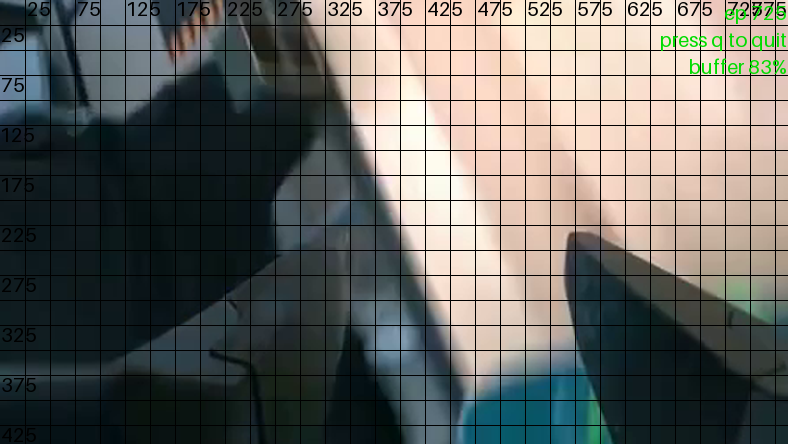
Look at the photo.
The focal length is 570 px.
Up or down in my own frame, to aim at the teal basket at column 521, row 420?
Down
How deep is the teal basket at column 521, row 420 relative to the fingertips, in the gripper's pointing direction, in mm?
71 millimetres
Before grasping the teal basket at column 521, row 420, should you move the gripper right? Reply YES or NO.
YES
